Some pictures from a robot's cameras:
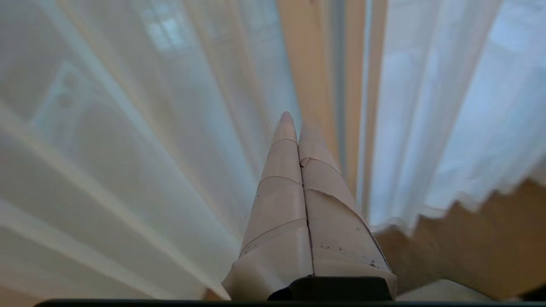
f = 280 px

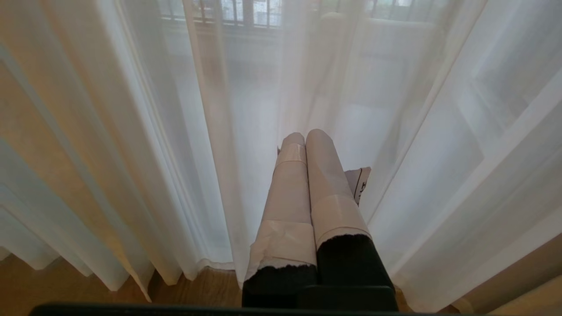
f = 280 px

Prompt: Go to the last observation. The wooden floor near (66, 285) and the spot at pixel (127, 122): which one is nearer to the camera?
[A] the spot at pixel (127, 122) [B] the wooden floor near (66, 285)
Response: [A] the spot at pixel (127, 122)

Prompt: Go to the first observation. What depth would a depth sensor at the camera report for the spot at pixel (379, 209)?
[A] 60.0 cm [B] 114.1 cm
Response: [B] 114.1 cm

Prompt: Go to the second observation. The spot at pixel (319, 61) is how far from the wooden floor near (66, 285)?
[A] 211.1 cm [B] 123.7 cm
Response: [B] 123.7 cm

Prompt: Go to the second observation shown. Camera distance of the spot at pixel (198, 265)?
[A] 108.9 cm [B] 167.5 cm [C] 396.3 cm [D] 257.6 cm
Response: [A] 108.9 cm

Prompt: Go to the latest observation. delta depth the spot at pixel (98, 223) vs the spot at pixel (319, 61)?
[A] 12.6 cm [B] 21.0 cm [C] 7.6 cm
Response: [B] 21.0 cm

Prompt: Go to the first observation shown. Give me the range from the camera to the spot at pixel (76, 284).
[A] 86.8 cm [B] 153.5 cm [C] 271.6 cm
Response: [A] 86.8 cm

